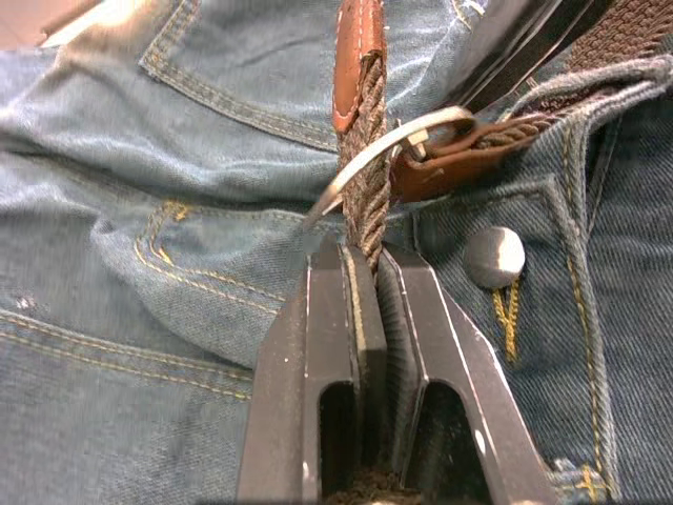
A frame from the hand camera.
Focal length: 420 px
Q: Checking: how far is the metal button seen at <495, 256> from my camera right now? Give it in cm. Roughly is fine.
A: 9 centimeters.
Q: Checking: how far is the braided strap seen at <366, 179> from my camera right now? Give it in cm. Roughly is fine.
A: 9 centimeters.
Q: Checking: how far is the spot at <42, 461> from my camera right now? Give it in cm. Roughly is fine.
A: 15 centimeters.
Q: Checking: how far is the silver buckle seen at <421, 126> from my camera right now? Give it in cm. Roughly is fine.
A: 9 centimeters.
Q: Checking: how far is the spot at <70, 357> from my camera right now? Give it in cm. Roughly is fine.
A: 16 centimeters.
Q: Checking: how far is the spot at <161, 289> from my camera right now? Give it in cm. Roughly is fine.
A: 15 centimeters.
